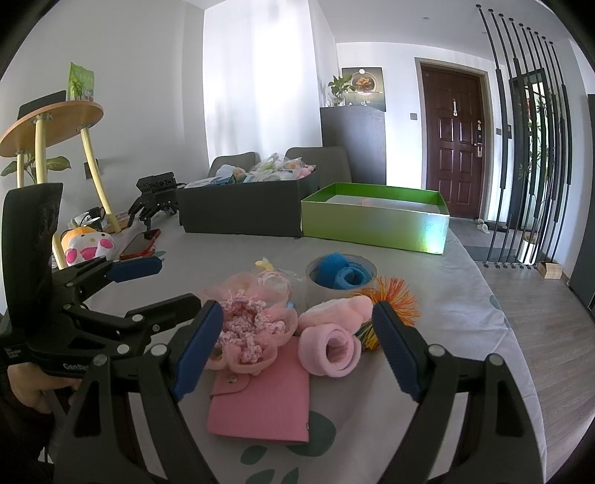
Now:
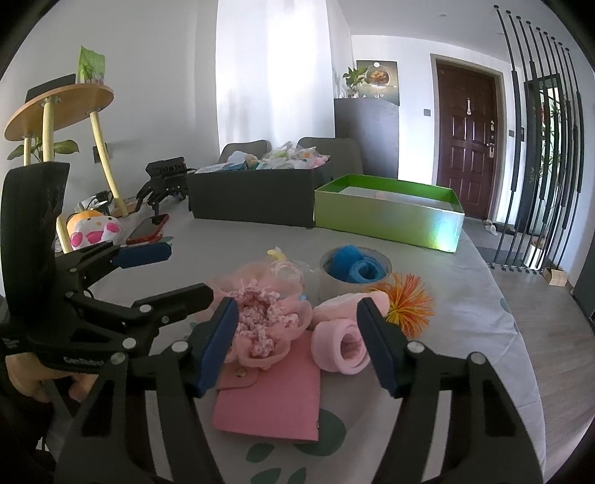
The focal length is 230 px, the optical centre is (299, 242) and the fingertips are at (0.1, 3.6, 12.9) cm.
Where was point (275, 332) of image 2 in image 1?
[262, 338]
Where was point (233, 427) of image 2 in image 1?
[226, 431]
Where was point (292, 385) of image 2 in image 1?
[281, 389]
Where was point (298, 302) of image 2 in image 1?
[284, 310]
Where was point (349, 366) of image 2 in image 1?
[335, 369]
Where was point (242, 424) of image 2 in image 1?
[235, 427]
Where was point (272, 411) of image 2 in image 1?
[263, 415]
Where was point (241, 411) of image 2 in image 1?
[234, 415]
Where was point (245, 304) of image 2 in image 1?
[234, 313]
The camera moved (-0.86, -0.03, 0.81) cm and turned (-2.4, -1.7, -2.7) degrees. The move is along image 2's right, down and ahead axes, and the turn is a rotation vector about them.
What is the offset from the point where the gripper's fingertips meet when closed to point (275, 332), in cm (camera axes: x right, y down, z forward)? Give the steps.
Match in image 1: (262, 338)
Lens distortion: too large to triangulate
Estimated depth ~ 15.6 cm
Right of the camera ~ -1.7 cm
Down from the camera ~ 6.5 cm
Offset = (right, down, depth) - fingertips = (-1.7, 6.5, 15.6) - (0.1, 3.6, 12.9) = (-1.8, 2.9, 2.7) cm
If I closed now, would that point be between the fingertips? no
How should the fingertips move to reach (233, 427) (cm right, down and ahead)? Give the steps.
Match in image 1: (226, 431)
Lens distortion: too large to triangulate
Estimated depth ~ 11.0 cm
Right of the camera ~ -4.4 cm
Down from the camera ~ 12.3 cm
Offset = (right, down, depth) - fingertips = (-4.4, 12.3, 11.0) - (0.1, 3.6, 12.9) = (-4.5, 8.7, -1.9) cm
If I closed now, would that point be between the fingertips? no
